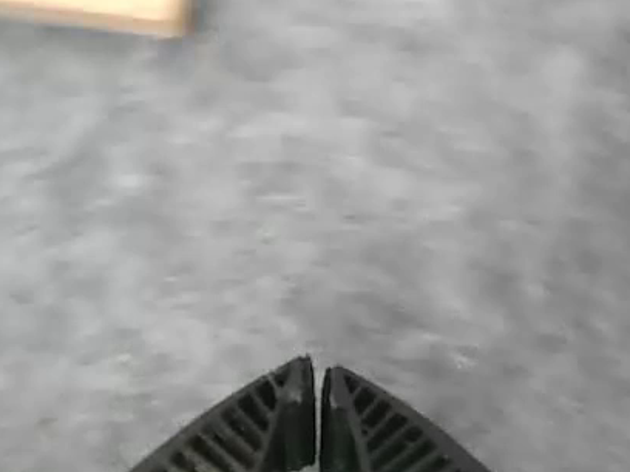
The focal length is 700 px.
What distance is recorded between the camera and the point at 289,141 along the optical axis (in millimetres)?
144

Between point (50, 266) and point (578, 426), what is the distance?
10.9cm

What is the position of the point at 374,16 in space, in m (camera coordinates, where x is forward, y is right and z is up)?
(0.147, 0.012, 0.046)

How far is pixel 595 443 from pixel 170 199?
0.097m

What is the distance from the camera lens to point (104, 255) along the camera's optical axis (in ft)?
0.466

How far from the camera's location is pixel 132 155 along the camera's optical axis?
0.474ft

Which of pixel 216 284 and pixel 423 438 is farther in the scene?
pixel 216 284

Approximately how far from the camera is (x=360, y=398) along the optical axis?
0.117m

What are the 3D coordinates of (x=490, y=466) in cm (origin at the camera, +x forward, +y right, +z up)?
(13.4, 3.4, -4.5)

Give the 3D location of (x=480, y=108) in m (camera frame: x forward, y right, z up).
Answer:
(0.144, 0.034, 0.026)

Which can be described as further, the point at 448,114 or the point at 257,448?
the point at 448,114

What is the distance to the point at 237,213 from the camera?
0.142m

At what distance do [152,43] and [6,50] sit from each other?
0.096 ft

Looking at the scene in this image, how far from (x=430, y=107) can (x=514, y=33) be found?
2.4cm

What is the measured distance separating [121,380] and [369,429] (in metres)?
0.055

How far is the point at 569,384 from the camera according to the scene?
0.135 meters

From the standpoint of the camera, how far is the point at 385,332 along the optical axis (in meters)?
0.138

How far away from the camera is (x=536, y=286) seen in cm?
13.8

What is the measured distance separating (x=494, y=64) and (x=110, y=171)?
3.21 inches

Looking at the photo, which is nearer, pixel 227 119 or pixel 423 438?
pixel 423 438

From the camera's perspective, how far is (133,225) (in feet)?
0.468
